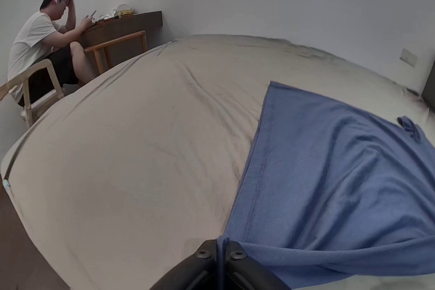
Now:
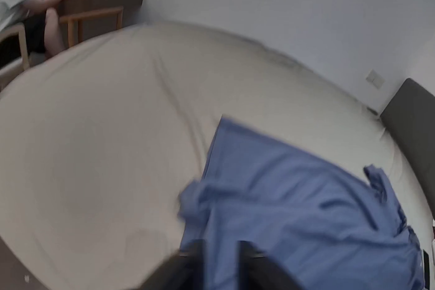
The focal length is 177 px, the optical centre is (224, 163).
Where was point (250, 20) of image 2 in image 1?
[271, 19]
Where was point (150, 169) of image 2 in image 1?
[188, 172]
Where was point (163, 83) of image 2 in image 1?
[195, 90]
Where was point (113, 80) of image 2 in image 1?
[146, 94]
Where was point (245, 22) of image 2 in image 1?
[268, 22]
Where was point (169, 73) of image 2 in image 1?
[201, 80]
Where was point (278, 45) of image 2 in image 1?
[305, 39]
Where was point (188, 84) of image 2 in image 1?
[221, 87]
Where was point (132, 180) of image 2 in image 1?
[169, 185]
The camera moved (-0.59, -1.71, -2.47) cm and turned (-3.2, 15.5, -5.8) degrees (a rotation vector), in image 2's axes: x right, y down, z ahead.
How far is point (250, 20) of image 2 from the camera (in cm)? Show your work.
In image 1: (271, 19)
Lens distortion: too large to triangulate
Depth ≈ 98.0 cm
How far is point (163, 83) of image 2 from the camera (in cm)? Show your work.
In image 1: (195, 90)
Lens distortion: too large to triangulate
Depth ≈ 39.3 cm
